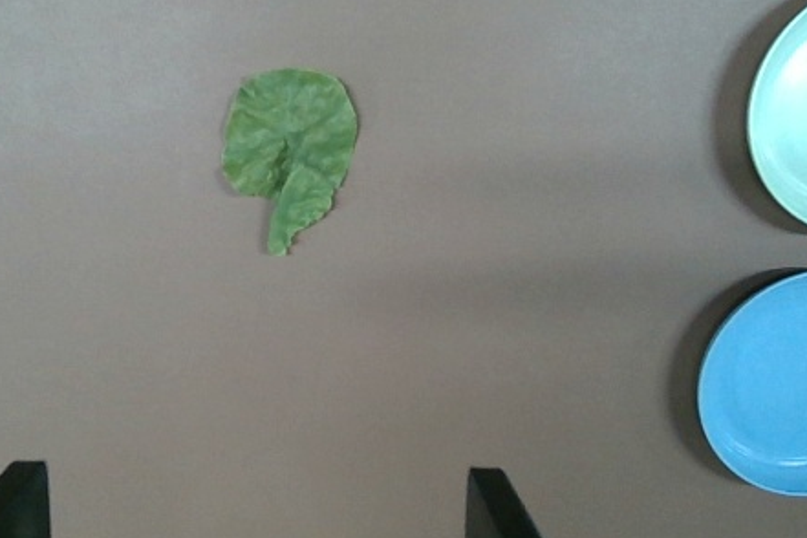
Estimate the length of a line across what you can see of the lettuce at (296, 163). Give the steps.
Physical size ≈ 10.2 cm
Edges: (223, 143), (347, 177)
Size in pixels = √((347 - 223)² + (177 - 143)²) = 129 px
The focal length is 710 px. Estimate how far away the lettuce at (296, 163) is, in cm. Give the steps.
Distance from the camera = focal length · physical size / size in pixels = 710 · 10.2 / 129 = 56.1 cm
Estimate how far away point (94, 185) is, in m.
0.575
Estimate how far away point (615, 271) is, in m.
0.585
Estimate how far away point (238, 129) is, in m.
0.565
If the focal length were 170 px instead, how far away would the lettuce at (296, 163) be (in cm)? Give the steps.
Distance from the camera = focal length · physical size / size in pixels = 170 · 10.2 / 129 = 13.4 cm
